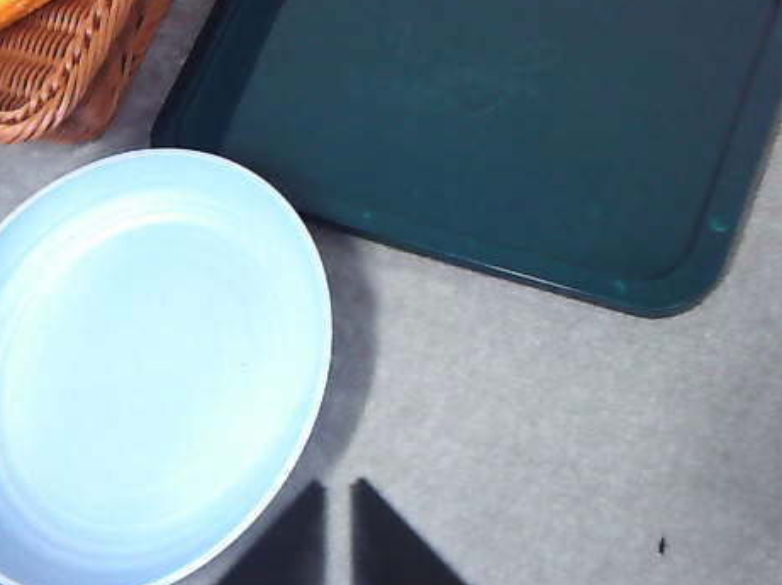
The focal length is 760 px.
Question: Relative to the light blue plate at (128, 362), is steering to the left a move away from or toward it?
[A] away from [B] toward
Answer: [B]

Question: Which side of the image centre has room free of the black tray at (538, 107), right or left?
[A] right [B] left
Answer: [B]

Question: If the black tray at (538, 107) were pushed sideways toward the image's nearest edge, would it go right or left?
[A] right [B] left
Answer: [A]

